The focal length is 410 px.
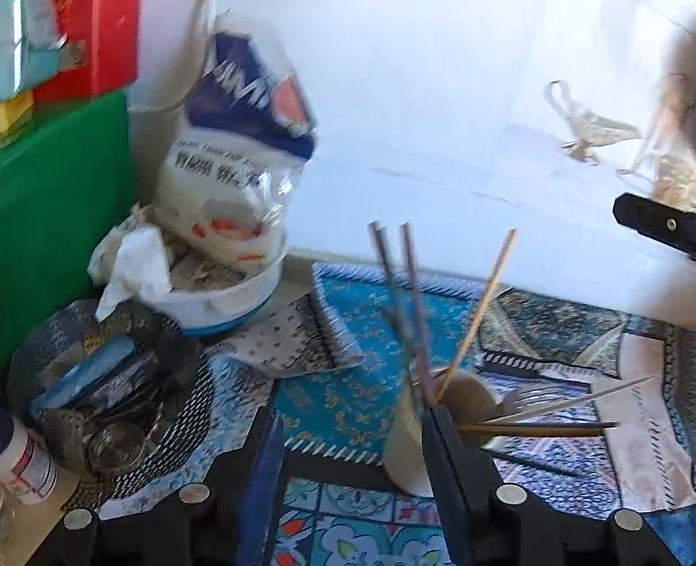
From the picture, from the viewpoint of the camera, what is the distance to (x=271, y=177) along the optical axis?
365 millimetres

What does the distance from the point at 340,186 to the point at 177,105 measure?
222 mm

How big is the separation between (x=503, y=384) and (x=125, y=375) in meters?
0.416

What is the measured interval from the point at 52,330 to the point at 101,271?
8.6cm

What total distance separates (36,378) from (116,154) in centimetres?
24.8

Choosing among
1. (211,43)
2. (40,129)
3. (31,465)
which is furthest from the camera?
(211,43)

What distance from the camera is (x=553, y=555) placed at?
54mm

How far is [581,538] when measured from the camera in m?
0.061

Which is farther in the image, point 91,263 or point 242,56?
point 91,263

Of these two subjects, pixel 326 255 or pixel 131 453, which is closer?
pixel 131 453

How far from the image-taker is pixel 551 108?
0.374m

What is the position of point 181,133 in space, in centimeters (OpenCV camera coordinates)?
(-15.9, -14.6, 34.7)

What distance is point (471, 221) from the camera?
0.476m

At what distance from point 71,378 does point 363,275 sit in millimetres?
355

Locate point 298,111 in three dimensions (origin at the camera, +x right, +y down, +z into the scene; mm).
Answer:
(-41, -141, 308)

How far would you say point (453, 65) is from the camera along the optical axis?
36.8 centimetres

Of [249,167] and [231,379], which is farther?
[231,379]

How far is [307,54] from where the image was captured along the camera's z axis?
0.380 metres

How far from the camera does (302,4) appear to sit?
345 mm

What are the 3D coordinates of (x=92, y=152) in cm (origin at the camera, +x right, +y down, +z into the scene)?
(-25.8, -13.8, 33.7)

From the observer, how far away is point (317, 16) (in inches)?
13.88

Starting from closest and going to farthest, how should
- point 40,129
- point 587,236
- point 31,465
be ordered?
point 31,465 → point 40,129 → point 587,236

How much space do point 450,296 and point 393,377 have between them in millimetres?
146
